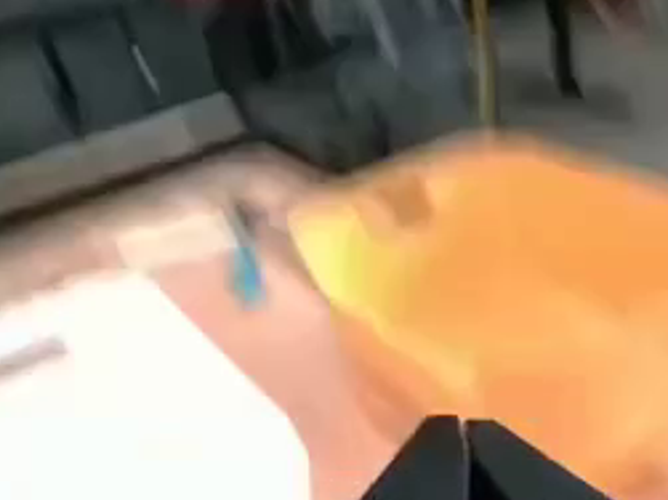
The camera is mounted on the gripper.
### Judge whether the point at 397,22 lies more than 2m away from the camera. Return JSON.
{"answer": true}

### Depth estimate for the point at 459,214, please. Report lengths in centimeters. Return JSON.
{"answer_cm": 50.5}

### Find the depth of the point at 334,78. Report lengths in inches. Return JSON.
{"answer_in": 152.8}

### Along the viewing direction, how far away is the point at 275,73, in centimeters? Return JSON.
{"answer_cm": 384.2}

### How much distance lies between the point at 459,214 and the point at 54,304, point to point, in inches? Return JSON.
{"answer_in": 9.0}

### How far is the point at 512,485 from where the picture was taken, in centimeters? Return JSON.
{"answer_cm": 8.0}

